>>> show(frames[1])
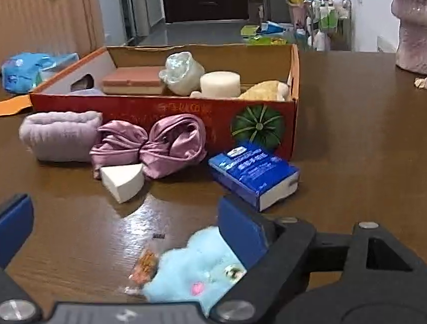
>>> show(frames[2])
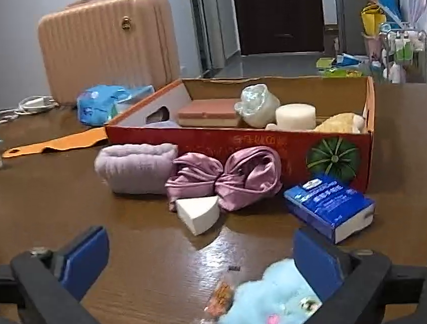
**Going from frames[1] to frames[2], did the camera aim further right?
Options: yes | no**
no

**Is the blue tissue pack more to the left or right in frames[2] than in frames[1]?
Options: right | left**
right

